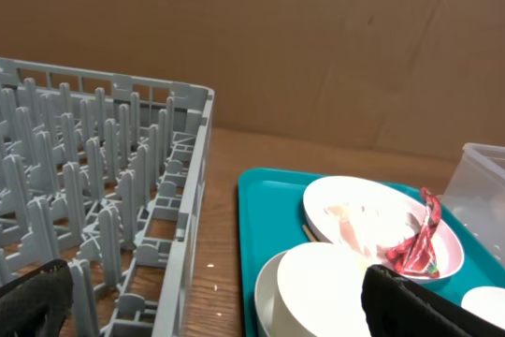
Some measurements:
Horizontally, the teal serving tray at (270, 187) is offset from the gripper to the right.
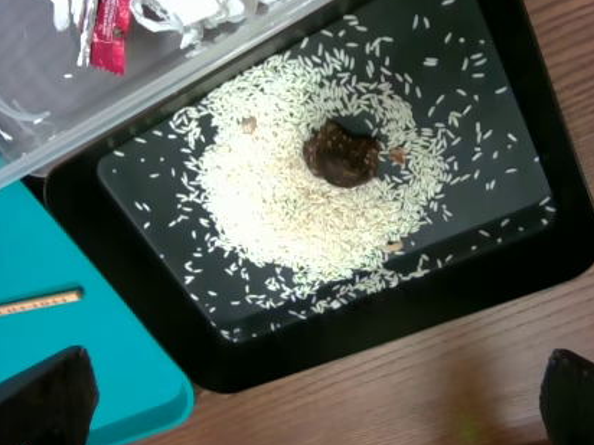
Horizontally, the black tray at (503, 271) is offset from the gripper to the right.
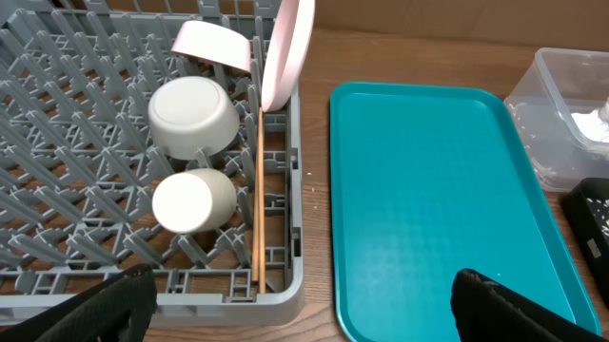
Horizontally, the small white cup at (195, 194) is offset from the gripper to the left.
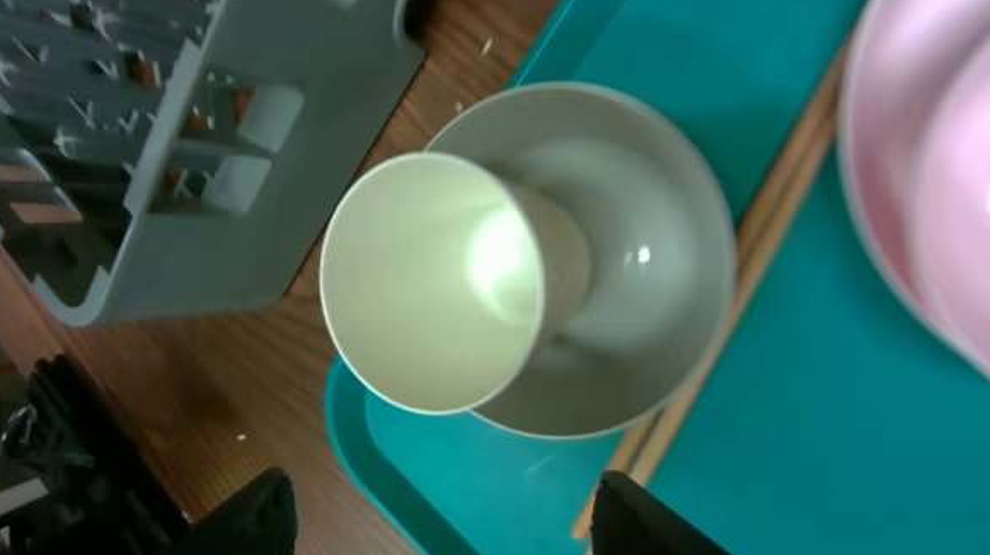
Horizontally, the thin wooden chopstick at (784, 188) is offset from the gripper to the right.
